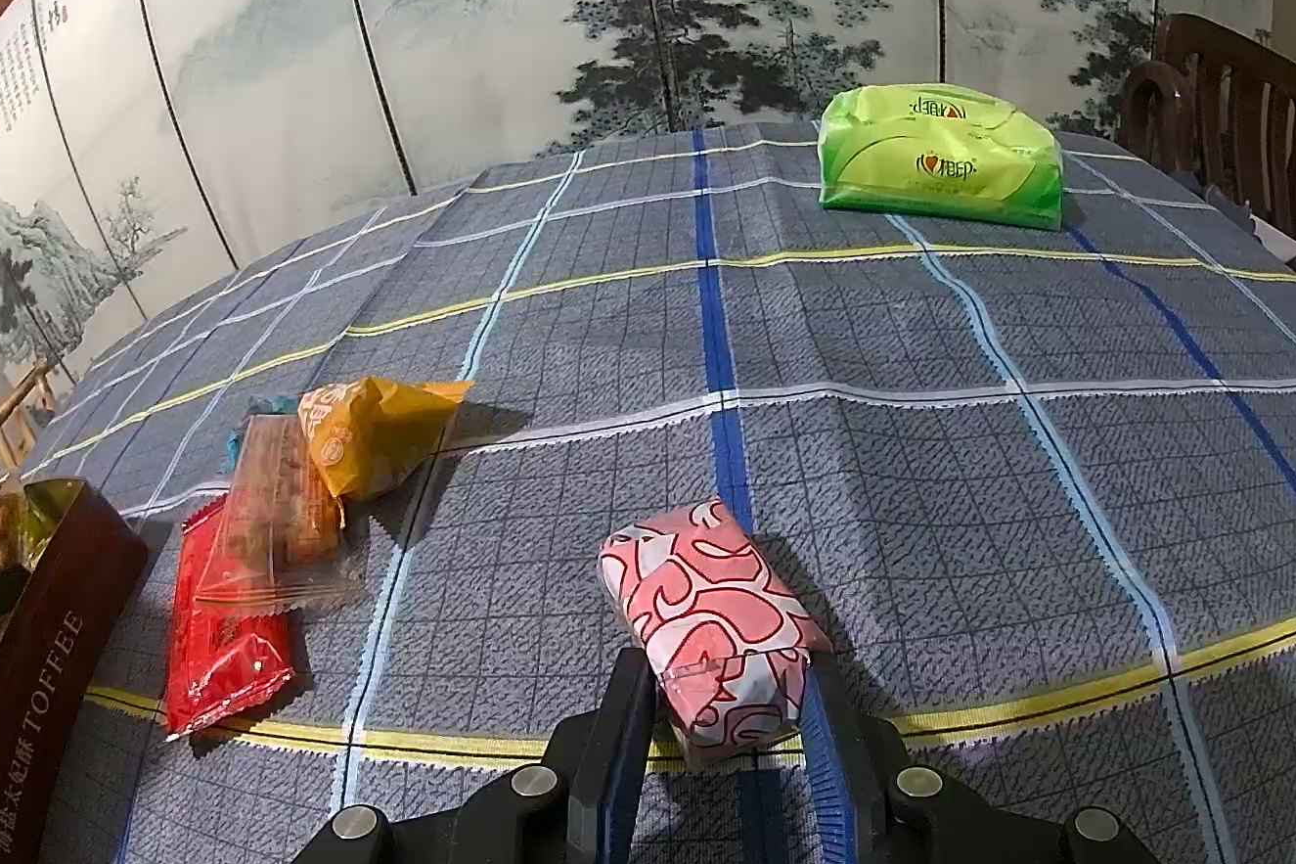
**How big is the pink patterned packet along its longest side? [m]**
0.057 m.

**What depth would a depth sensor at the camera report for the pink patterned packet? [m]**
0.117 m.

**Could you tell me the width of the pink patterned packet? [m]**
0.032 m.

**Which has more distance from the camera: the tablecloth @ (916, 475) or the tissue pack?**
The tissue pack.

